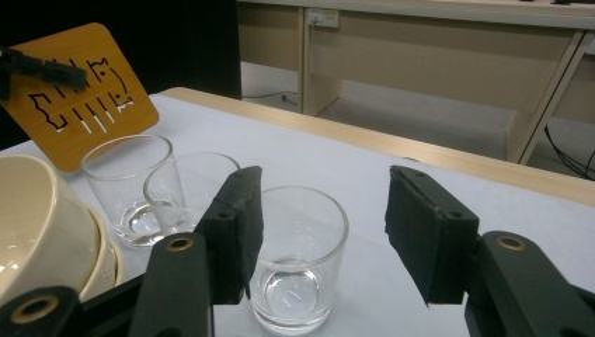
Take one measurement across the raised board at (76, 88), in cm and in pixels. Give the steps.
Real size ≈ 13.9 cm
Opposite edges: (19, 122), (127, 60)
Size in the image = √((127 − 19)² + (122 − 60)²) = 125 px
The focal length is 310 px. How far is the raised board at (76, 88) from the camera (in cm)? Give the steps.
Depth = focal length × real size ÷ size in the image = 310 × 13.9 ÷ 125 = 34.5 cm
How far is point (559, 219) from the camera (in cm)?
31.9
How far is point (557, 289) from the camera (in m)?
0.05
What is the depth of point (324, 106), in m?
2.19
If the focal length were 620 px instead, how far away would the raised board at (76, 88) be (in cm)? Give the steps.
Depth = focal length × real size ÷ size in the image = 620 × 13.9 ÷ 125 = 68.9 cm
